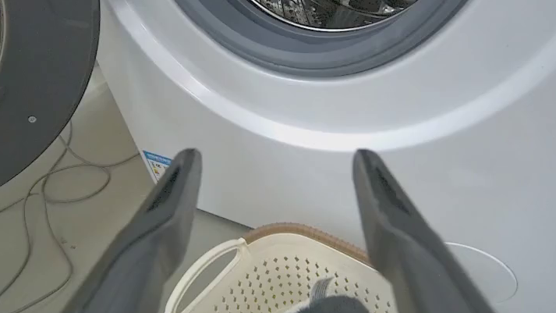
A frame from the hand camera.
Pixel [90, 217] is how far from pixel [25, 238] (cm)?
12.5 cm
Work out how far pixel [385, 91] is from the camera's viewpoint. Give it in cm.
35.7 cm
how far away is pixel [170, 239] from the camera in this shot
Give it in cm.
8.5 cm
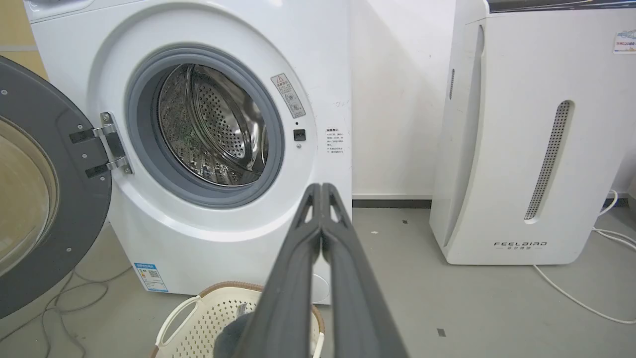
The washing machine door at [64, 198] is how far from the white washing machine at [208, 238] (cm)?
28.2 cm
Work out how far the white washing machine at [208, 238] is from the camera's viewpoint. Give it in cm.
58.1 cm
how far away is pixel [114, 36] from the camera in this shot
Give it in cm.
42.1 cm
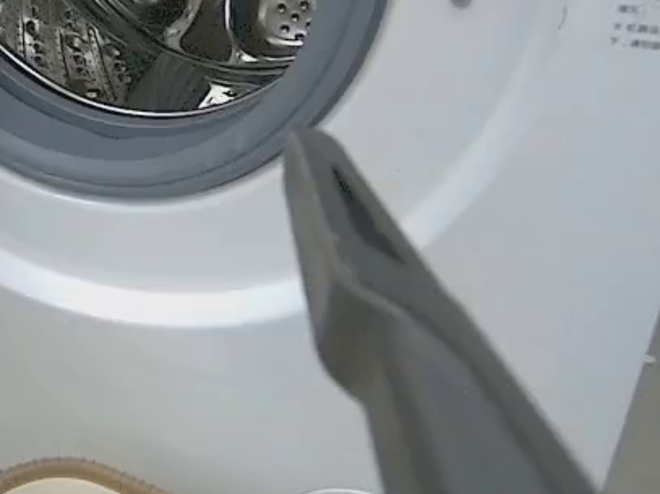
Pixel [527, 434] is how far from pixel [46, 177] (cm)?
44.0 cm
Work out how far pixel [46, 177] is from the camera's viewpoint. Give it in cm.
47.2 cm
how far away is pixel [265, 360] from the camera in this shot
Give it in cm.
49.1 cm
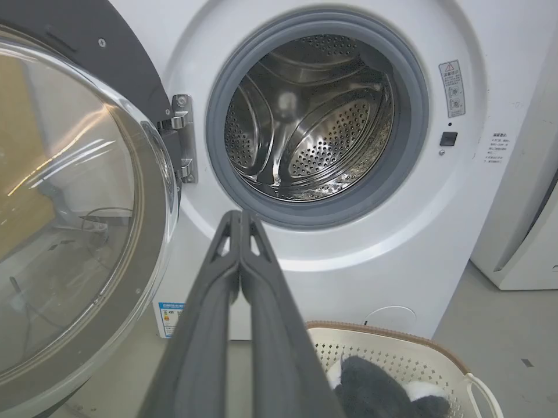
The white washing machine at [341, 266] is how far from pixel [459, 15] (cm)?
41.2 cm
Work out how far pixel [63, 36] is from the camera's viewpoint. Give it in cm.
21.7 cm
how far away is the white washing machine at [341, 266] from the camera in this shot
Give it in cm.
54.3 cm
